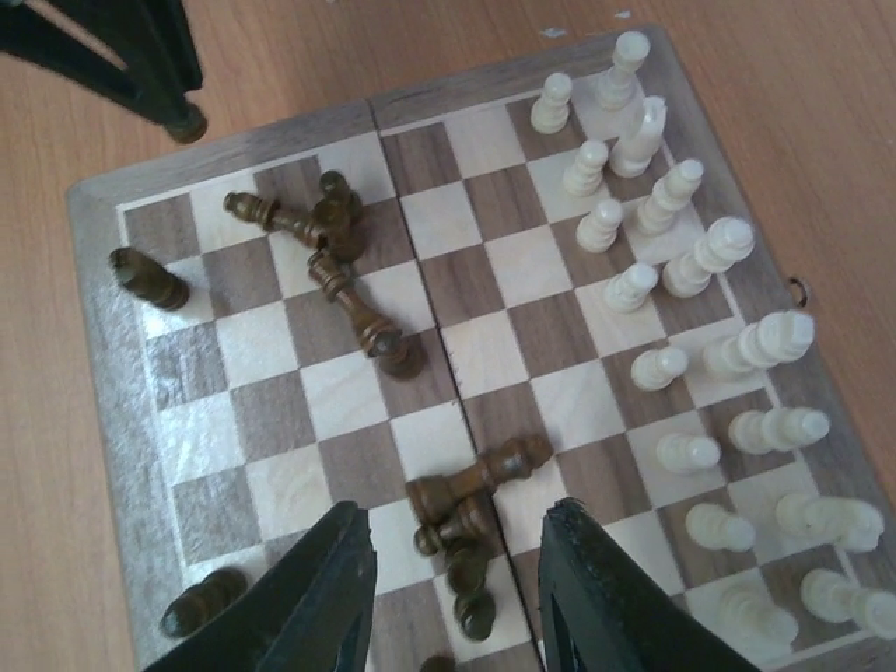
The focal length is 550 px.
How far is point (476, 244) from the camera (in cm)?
23.3
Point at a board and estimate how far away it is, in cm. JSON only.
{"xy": [247, 416], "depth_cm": 22.0}
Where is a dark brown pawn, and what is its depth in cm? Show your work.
Position in the image: (142, 273)
Edge pixels: (137, 295), (157, 264)
Apparent size = √((157 − 137)² + (295 − 264)²) = 37 px
Real size ≈ 1.4 cm
Depth = focal length × real size / apparent size = 550 × 1.4 / 37 = 20.8 cm
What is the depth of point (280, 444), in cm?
21.7
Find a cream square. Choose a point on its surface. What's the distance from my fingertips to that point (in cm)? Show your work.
Where the fingertips would meet: pixel (454, 529), depth ≈ 9.5 cm
Cream square: pixel (287, 483), depth ≈ 21.4 cm
Ahead = object depth − fingertip depth = 21.4 − 9.5 = 11.9 cm
Right of the fingertips ≈ -6.4 cm
Down from the fingertips ≈ 2.4 cm
Total distance = √(ahead² + right² + down²) = √(11.9² + (-6.4)² + 2.4²) = 13.7 cm
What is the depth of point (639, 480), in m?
0.211
